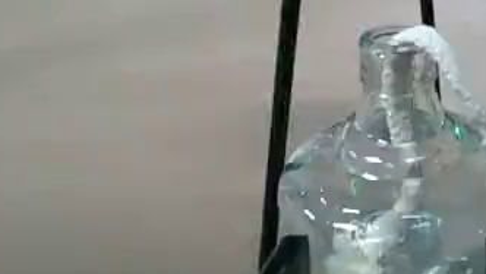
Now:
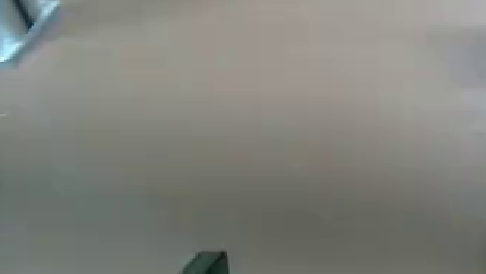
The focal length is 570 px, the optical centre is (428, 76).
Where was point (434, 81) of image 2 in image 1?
[191, 163]
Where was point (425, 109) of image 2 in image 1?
[157, 201]
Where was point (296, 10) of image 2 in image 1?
[29, 101]
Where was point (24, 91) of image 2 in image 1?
out of view
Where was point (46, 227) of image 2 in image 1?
out of view
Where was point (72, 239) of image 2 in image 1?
out of view
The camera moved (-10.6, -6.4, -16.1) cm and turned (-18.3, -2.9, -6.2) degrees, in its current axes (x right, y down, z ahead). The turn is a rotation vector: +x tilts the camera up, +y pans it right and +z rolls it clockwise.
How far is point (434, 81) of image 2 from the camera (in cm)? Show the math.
In image 1: (191, 163)
Lens distortion: small
Without the rotation = (191, 163) rotated by (18.3, 2.9, 6.2) degrees = (224, -45)
Disparity in x = 224 - 434 = -210 px
Pixels from centre = 224 - 428 = -204 px
Depth = (focal length * move right - pixels from centre * move ahead) / disparity = (570 * (-10.6) - (-204) * (-16.1)) / (-210) = (-6042 - 3284.4) / (-210) = -9326.4 / (-210) = 44.4 cm
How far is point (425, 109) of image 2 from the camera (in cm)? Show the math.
In image 1: (157, 201)
Lens distortion: small
Without the rotation = (157, 201) rotated by (18.3, 2.9, 6.2) degrees = (192, -11)
Disparity in x = 192 - 425 = -233 px
Pixels from centre = 192 - 428 = -236 px
Depth = (focal length * move right - pixels from centre * move ahead) / disparity = (570 * (-10.6) - (-236) * (-16.1)) / (-233) = (-6042 - 3799.6) / (-233) = -9841.6 / (-233) = 42.2 cm
